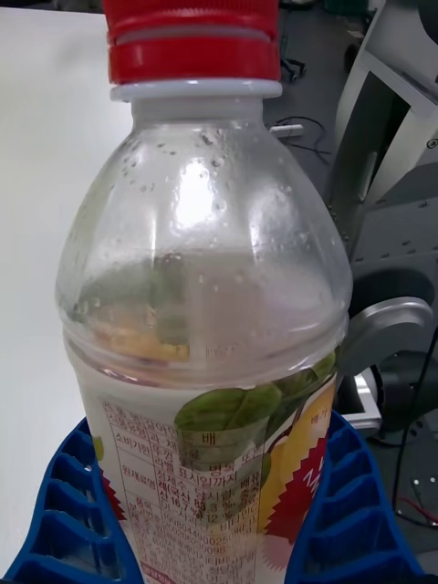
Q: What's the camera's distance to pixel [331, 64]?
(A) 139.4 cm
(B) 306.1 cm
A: B
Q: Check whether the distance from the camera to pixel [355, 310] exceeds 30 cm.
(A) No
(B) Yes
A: B
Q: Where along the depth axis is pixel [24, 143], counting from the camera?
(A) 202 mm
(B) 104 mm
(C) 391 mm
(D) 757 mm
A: C
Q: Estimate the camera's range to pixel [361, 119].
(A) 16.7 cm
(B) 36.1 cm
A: B
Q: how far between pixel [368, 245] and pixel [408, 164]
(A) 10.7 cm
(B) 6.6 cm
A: A
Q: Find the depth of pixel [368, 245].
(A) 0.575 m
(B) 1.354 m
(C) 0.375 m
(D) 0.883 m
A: C
